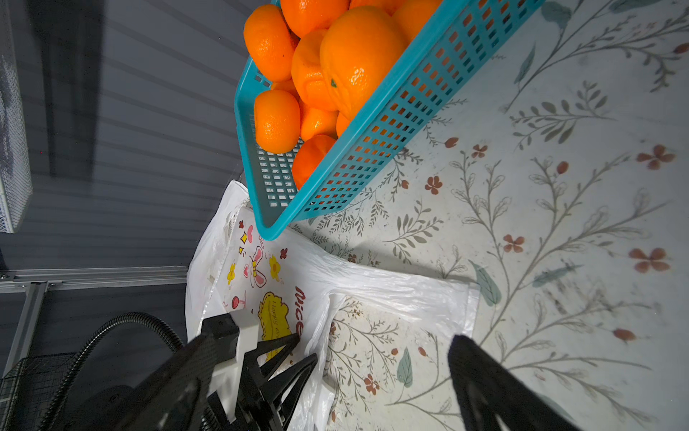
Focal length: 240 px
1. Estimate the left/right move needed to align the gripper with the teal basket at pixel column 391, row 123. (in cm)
right by 5
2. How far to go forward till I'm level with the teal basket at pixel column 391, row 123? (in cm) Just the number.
15
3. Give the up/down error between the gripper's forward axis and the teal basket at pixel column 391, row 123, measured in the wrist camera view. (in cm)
up by 6
